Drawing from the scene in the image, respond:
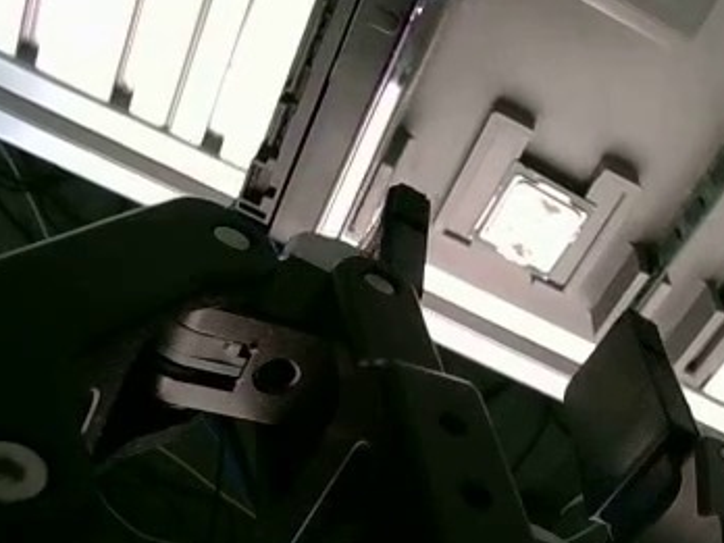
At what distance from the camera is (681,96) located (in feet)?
0.987

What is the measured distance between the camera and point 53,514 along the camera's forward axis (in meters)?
0.065

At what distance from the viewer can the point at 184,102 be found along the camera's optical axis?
1.135ft

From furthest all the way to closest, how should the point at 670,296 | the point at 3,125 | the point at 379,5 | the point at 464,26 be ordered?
the point at 3,125
the point at 670,296
the point at 464,26
the point at 379,5

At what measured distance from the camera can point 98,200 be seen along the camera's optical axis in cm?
126.7

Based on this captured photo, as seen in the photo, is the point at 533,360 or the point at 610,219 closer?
the point at 610,219

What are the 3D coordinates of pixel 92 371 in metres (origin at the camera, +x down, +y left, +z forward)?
(0.010, 0.027, 0.087)

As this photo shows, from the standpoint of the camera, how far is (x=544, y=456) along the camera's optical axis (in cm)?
135.6

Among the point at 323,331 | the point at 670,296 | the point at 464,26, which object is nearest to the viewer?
the point at 323,331

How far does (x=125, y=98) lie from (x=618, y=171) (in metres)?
0.199

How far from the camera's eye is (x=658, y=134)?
0.308 m

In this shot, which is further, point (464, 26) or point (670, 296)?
point (670, 296)

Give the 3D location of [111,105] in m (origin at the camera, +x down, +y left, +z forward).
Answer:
(-0.066, 0.100, 0.353)

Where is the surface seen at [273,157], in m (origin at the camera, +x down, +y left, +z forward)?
(-0.024, 0.019, 0.184)

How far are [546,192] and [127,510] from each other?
1416 millimetres

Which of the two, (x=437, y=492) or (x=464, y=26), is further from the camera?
(x=464, y=26)

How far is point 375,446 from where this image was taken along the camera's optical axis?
0.087 m

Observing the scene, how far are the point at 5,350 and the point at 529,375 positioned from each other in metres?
0.317

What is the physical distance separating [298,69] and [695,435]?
107mm

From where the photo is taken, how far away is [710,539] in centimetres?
9.4

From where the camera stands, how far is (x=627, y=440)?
0.414 feet

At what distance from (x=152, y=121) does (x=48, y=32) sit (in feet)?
0.161
